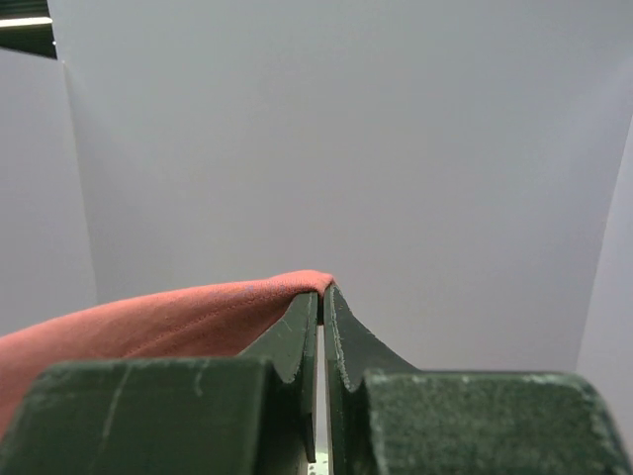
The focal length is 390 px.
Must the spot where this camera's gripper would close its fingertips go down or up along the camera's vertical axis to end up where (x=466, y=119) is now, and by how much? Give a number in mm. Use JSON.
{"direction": "up", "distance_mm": 252}

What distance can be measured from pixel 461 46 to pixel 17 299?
1.085 m

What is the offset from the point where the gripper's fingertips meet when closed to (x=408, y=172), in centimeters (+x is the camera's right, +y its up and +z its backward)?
(17.1, 16.0, -63.0)

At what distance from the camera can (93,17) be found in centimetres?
88.0

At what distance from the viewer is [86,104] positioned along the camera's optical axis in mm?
944

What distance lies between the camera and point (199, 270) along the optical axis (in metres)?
0.969

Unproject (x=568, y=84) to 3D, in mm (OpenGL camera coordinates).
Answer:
(426, 278, -673)

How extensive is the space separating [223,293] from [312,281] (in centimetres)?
3.0

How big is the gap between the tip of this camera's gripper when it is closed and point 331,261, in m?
0.721

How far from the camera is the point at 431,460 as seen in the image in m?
0.029

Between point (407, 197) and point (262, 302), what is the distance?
70.0cm

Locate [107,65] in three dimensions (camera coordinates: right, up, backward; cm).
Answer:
(-50.9, 41.7, -90.1)

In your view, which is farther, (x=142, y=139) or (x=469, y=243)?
(x=142, y=139)

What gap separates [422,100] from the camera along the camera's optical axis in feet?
2.429

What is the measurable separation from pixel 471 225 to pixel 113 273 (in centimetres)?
91.6

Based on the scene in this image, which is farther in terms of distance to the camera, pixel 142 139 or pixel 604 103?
pixel 142 139

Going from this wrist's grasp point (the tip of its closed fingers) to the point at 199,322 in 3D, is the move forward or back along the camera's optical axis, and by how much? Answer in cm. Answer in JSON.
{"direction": "back", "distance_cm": 2.2}

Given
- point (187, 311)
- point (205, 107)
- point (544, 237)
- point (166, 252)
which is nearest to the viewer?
point (187, 311)

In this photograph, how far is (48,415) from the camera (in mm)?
31

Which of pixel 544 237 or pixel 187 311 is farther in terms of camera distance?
pixel 544 237

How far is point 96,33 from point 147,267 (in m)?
0.567

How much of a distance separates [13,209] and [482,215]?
40.17 inches

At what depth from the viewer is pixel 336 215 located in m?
0.840

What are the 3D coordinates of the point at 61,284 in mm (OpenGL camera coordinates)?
(-673, -104, -986)

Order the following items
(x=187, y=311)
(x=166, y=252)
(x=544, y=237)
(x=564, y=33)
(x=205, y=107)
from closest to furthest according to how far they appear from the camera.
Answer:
(x=187, y=311) → (x=564, y=33) → (x=544, y=237) → (x=205, y=107) → (x=166, y=252)

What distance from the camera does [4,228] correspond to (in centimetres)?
85.3

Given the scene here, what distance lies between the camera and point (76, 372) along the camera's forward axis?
33 millimetres
